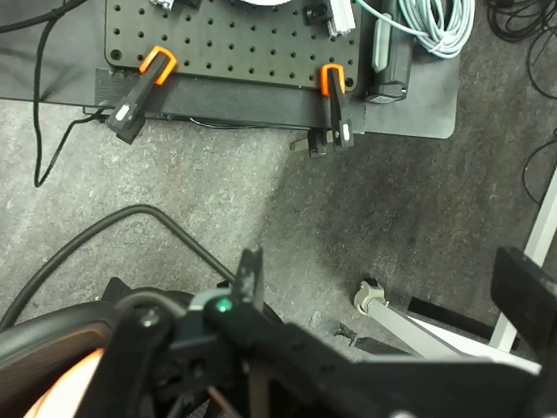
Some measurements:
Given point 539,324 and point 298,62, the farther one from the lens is point 298,62.
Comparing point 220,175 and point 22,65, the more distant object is point 220,175.
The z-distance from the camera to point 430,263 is 143.4 cm.
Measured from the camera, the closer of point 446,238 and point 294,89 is point 294,89.
